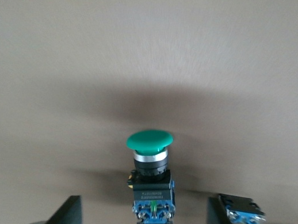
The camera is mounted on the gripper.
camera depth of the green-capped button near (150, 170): 18.3 centimeters
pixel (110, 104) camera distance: 20.5 centimeters
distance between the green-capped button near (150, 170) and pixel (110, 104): 7.0 centimeters
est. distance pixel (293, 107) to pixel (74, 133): 20.2 centimeters
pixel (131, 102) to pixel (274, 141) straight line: 13.6 centimeters
